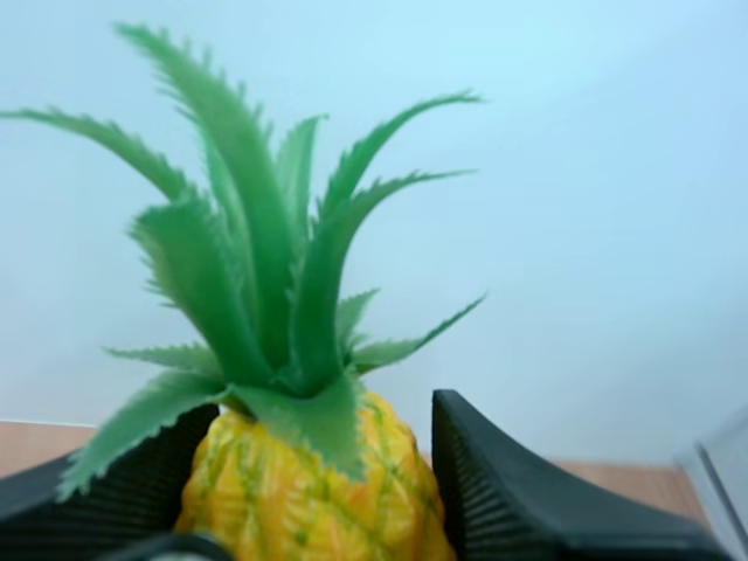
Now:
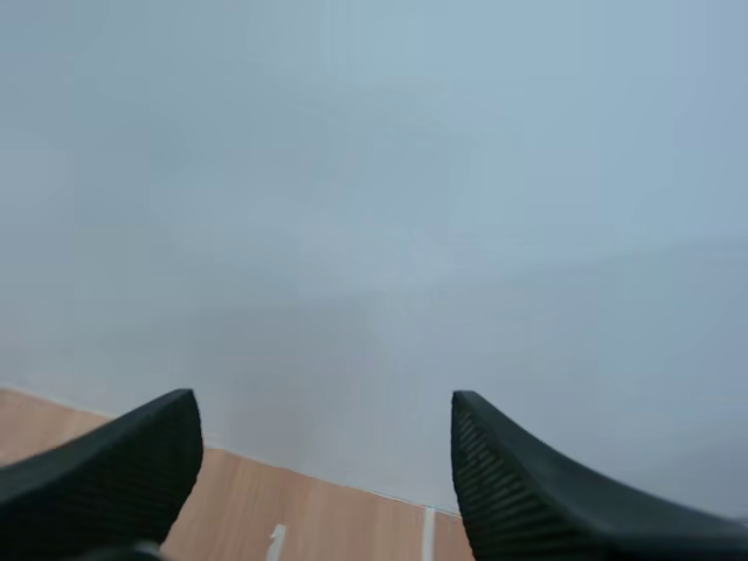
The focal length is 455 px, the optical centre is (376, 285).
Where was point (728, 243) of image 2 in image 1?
[629, 78]
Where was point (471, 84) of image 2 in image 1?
out of view
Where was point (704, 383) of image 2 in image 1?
[675, 250]
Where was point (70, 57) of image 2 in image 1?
out of view
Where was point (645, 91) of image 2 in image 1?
out of view
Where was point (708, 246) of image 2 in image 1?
[608, 87]
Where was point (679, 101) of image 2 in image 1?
out of view
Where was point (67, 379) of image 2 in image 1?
[82, 402]
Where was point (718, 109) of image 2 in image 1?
out of view
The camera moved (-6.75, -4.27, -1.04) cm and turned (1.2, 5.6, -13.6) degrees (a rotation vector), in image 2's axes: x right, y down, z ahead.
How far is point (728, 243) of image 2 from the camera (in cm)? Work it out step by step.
In image 1: (629, 78)
Lens distortion: small
With the camera's turn undone = (629, 78) rotated by (-1.2, -5.6, 13.6) degrees = (609, 156)
Shift in x = 609 − 728 = -119 px
Pixels from centre = 609 − 376 = 233 px
Depth = (focal length × move right − pixels from centre × move ahead) / shift = (455 × (-6.75) − 233 × (-1.04)) / (-119) = (-3071.25 − (-242.32)) / (-119) = -2828.93 / (-119) = 23.8 cm
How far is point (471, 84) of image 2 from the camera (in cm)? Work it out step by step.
In image 1: out of view, so can't triangulate
Depth by eye ≈ 19.8 cm
